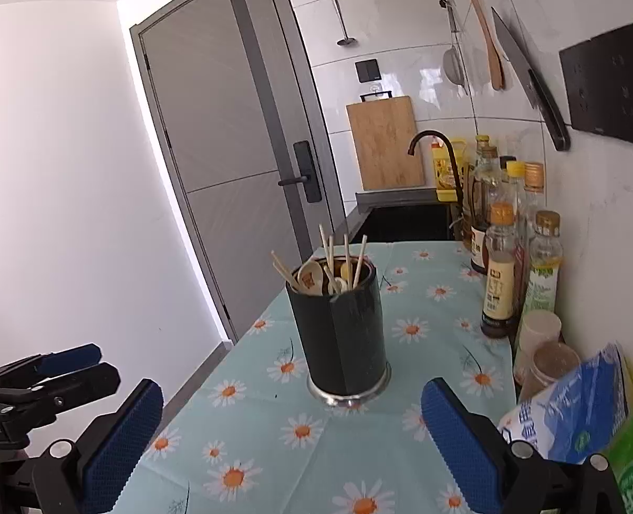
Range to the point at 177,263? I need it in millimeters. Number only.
1750

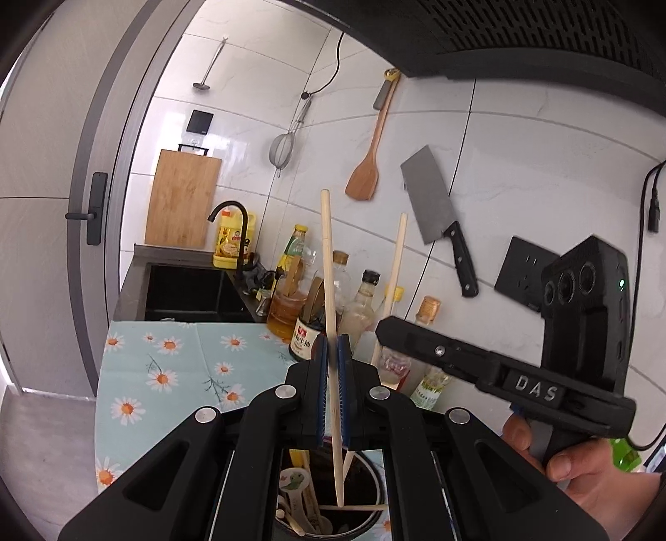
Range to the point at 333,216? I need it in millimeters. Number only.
674

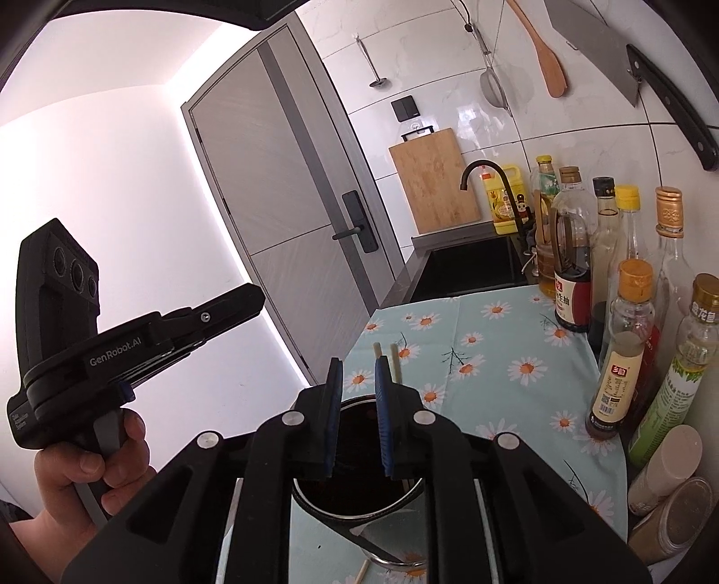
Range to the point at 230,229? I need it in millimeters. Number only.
1475

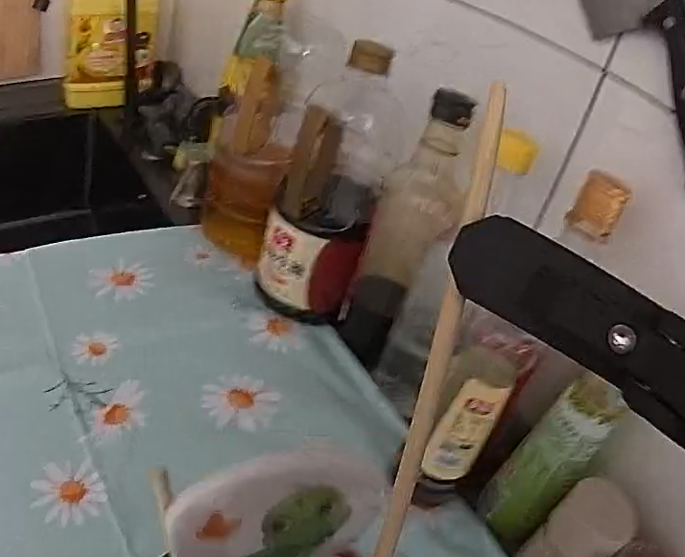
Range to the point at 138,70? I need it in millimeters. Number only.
885

